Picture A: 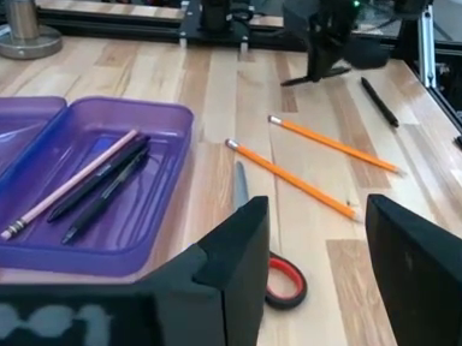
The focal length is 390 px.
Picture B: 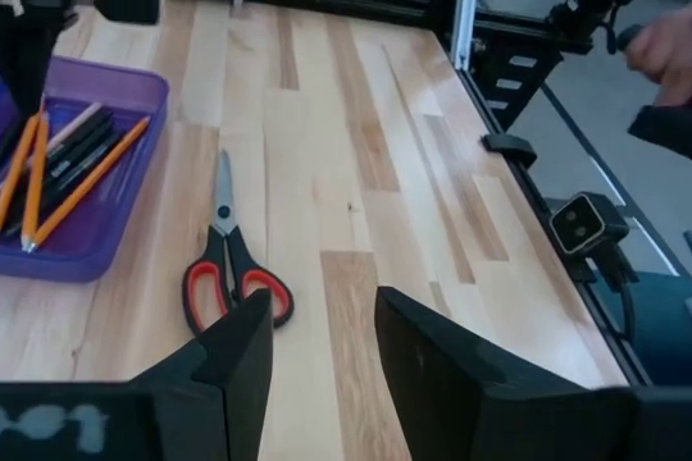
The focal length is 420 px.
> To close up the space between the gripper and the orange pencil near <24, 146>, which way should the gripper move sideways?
left
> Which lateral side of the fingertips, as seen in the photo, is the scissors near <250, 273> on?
left
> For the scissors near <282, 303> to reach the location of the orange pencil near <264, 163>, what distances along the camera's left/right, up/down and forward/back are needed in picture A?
left by 0.9 inches; up by 4.0 inches; forward by 5.6 inches
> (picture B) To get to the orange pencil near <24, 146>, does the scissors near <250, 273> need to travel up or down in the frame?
up
